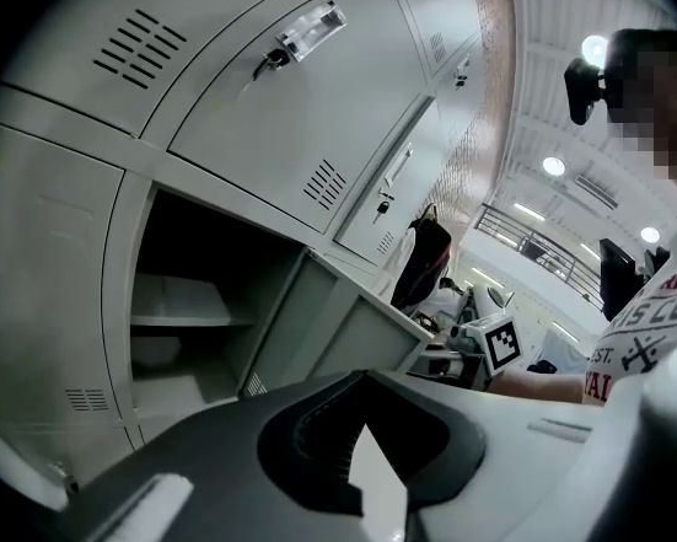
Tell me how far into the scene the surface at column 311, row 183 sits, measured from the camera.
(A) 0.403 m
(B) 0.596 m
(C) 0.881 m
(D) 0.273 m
D
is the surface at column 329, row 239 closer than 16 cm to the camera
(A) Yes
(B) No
B
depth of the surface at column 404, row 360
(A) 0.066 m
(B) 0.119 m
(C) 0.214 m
C
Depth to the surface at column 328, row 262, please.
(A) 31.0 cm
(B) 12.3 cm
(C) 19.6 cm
A
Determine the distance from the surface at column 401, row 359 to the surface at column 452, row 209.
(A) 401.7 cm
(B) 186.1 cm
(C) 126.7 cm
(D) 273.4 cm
D
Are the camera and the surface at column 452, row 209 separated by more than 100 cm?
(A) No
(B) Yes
B
